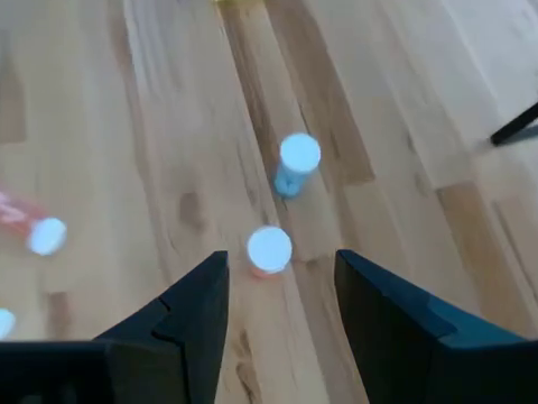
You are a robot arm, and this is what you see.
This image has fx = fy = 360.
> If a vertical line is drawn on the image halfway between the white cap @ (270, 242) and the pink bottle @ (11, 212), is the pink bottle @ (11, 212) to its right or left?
left
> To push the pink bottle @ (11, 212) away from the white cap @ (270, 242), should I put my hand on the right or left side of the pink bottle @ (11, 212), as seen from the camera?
right
